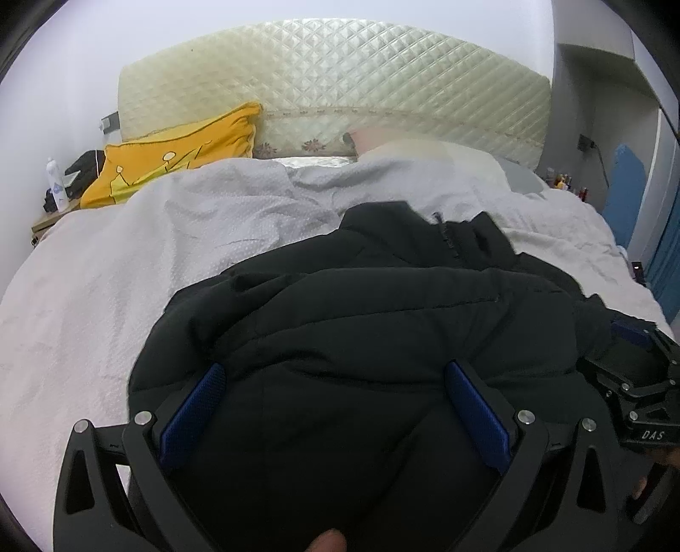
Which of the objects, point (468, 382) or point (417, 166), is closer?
point (468, 382)

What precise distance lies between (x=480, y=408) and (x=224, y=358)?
0.381 feet

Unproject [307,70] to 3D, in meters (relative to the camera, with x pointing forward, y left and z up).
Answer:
(0.620, 0.093, 0.683)

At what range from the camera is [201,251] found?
29.8 centimetres

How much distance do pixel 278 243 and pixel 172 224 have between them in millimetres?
169

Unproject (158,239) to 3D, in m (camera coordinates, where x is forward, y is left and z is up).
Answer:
(0.302, 0.250, 0.065)

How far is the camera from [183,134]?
622 mm

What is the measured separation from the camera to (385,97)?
684mm

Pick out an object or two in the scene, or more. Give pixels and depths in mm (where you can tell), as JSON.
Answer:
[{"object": "white bedspread", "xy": [128, 276], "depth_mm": 261}, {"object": "blue panel", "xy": [625, 200]}, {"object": "yellow pillow", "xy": [179, 153], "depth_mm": 596}, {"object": "black puffer jacket", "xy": [383, 297]}, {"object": "quilted cream headboard", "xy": [340, 77], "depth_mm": 641}, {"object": "white bottle", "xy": [55, 183]}]

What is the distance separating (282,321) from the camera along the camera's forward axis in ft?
0.405

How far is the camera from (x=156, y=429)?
60mm

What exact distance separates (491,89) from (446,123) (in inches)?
10.08

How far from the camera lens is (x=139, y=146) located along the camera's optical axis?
59.2cm

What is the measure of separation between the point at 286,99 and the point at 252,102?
0.371 ft

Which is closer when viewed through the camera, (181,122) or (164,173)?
(164,173)

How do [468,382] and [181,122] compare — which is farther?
[181,122]

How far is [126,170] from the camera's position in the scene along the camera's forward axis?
551 mm

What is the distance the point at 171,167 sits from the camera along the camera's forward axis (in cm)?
55.1
